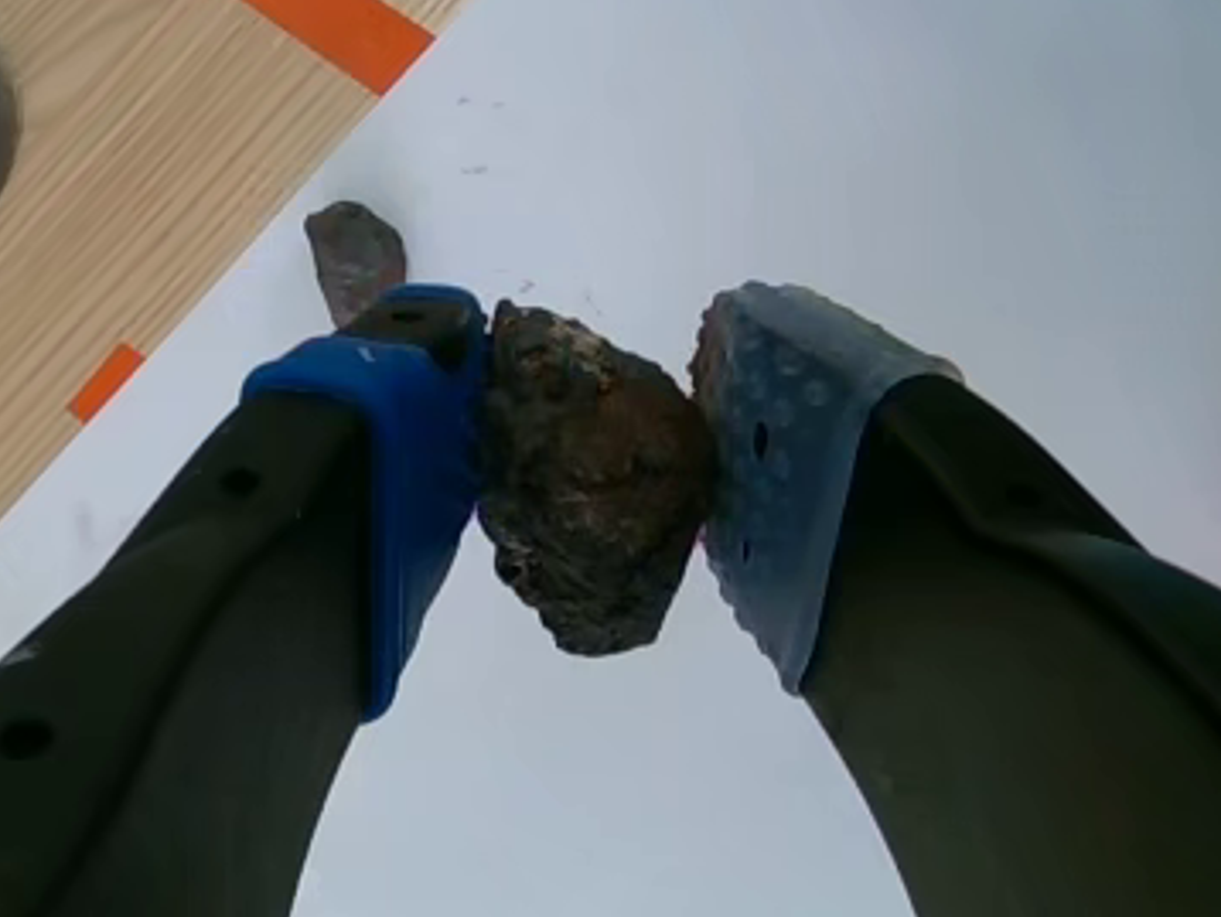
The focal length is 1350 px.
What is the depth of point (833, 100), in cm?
29.2
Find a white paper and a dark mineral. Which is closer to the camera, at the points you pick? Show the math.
White paper: pixel (850, 42), depth ≈ 29.6 cm
Dark mineral: pixel (601, 461), depth ≈ 13.2 cm
Depths: 13.2 < 29.6
Closer: dark mineral
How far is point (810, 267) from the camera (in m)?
0.280
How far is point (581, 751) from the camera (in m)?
0.256
